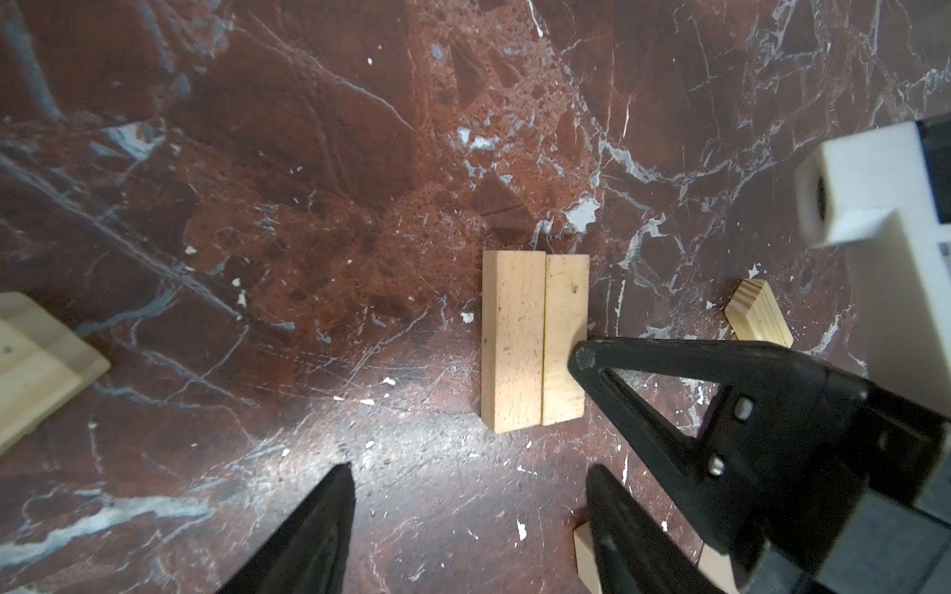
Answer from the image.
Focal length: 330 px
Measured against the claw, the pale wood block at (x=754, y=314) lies right.
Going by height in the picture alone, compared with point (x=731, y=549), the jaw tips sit higher.
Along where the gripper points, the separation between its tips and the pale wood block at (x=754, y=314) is 12.6 centimeters.
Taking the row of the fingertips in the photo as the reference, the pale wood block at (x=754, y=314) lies above it.
